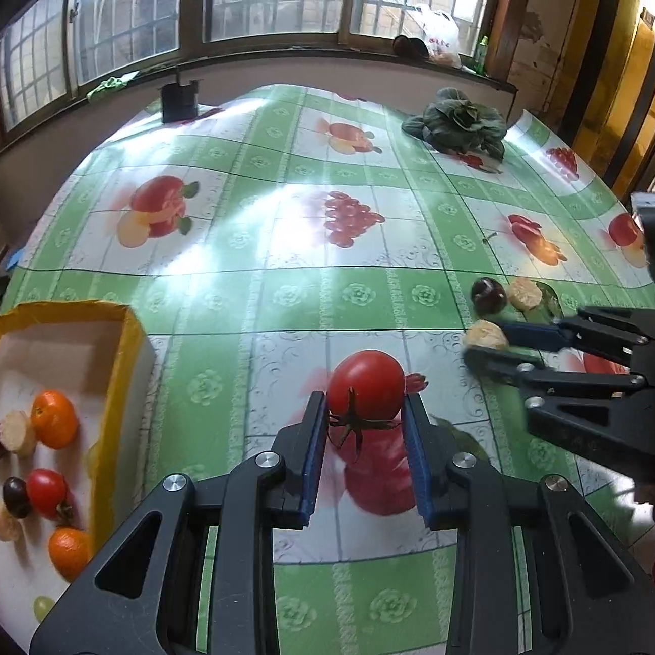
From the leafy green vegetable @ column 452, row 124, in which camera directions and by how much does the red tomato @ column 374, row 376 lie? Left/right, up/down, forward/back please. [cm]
left 14 cm, then down 34 cm, then back 29 cm
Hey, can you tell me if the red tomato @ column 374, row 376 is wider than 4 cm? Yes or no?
no
